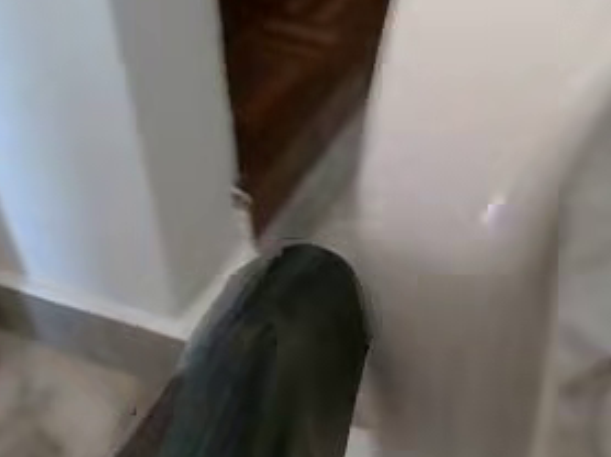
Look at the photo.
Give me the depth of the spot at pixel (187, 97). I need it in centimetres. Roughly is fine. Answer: ~87 centimetres
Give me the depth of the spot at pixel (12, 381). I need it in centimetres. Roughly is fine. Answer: ~105 centimetres
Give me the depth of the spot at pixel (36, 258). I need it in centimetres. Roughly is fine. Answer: ~100 centimetres
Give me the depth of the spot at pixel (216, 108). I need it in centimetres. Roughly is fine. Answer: ~92 centimetres
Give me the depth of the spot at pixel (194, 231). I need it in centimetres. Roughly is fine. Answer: ~95 centimetres
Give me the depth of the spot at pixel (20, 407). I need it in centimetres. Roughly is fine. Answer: ~102 centimetres
